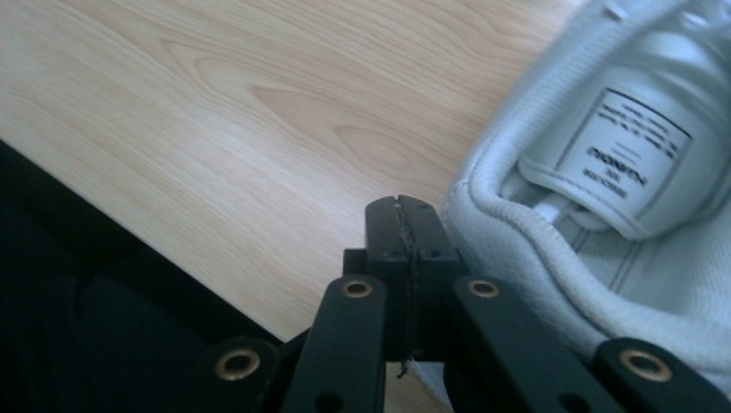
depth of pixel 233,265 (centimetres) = 17.3
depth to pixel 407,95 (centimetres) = 21.6
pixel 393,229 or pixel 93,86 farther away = pixel 93,86
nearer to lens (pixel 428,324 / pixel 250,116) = pixel 428,324
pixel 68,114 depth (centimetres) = 20.7
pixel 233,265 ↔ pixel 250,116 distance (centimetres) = 8.6
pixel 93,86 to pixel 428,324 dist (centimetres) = 23.7
